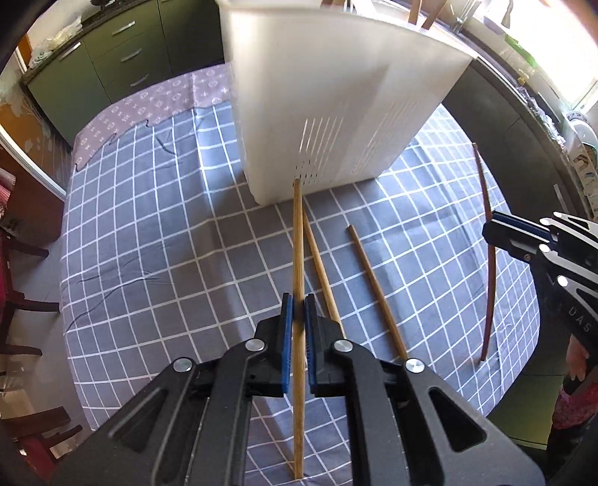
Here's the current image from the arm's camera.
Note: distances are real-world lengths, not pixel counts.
(1) What's the as-the-crow-flies distance from the point at (346,328) to the point at (193,145)? Tell me briefly.
Solution: 228 mm
(2) How long would a straight line from the point at (390,295) to the point at (324,300) be? Tell me briefly.
Solution: Just about 59 mm.
(3) Please determine how far apart the point at (269,100) and the point at (209,135) are. Answer in a sentence.
Solution: My estimate is 159 mm.
